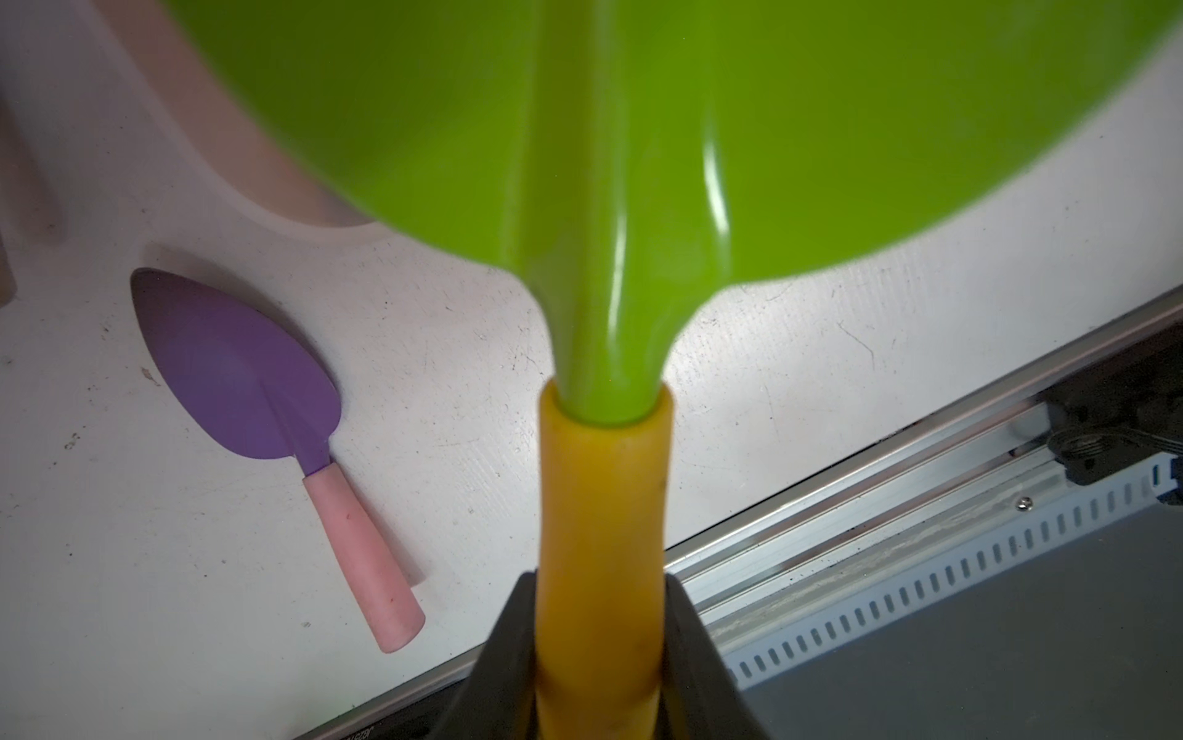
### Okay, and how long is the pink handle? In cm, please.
10.0 cm

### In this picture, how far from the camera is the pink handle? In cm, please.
22.3 cm

